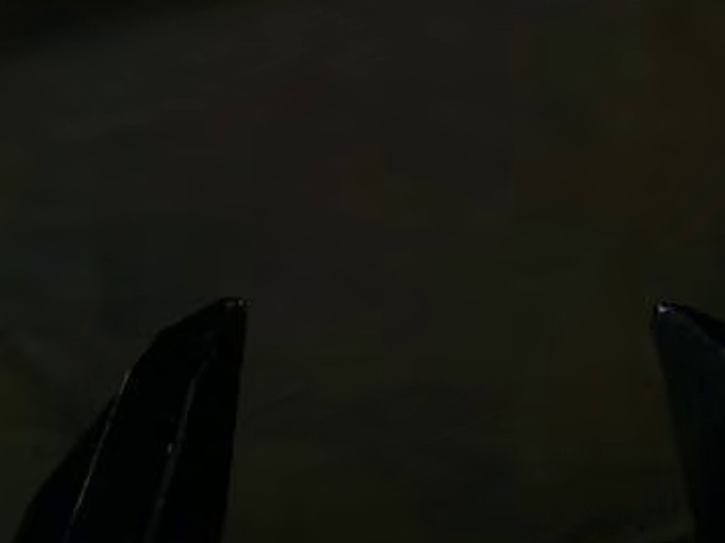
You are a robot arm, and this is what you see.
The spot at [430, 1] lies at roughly 34cm from the camera.
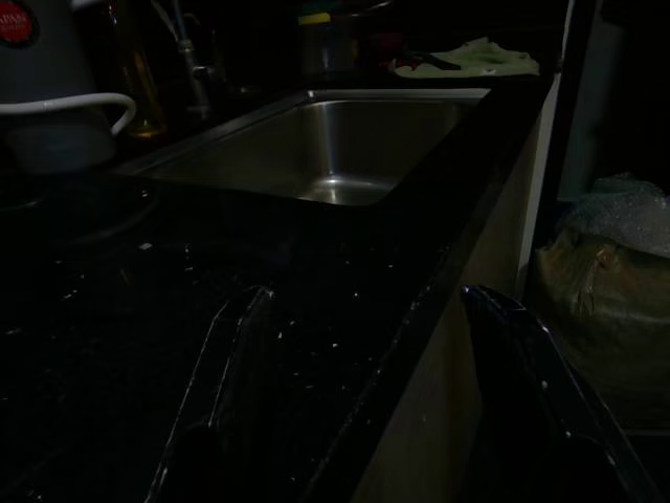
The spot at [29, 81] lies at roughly 44cm from the camera.
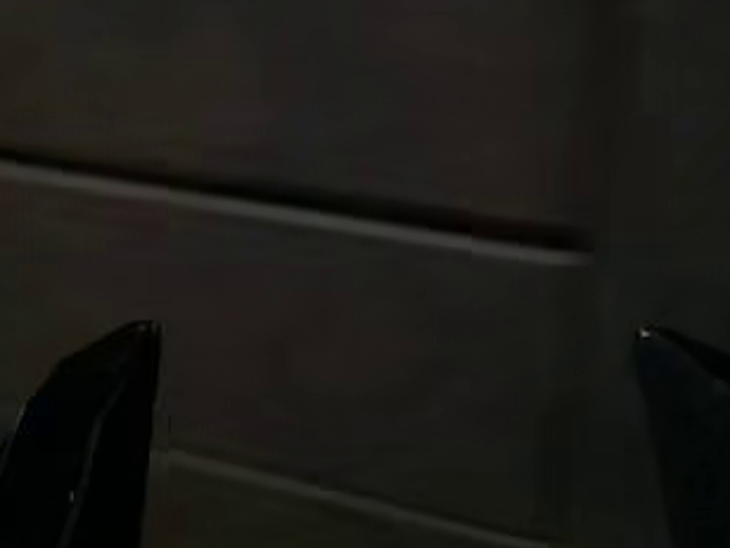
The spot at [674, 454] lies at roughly 10cm from the camera.
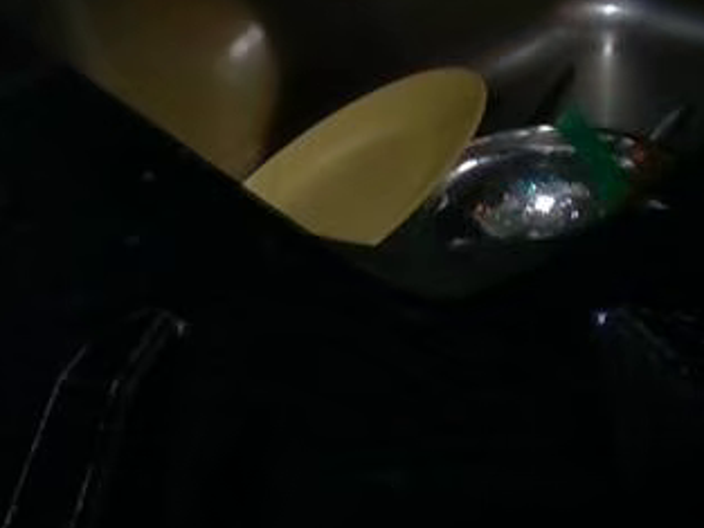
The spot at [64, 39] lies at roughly 44cm from the camera.
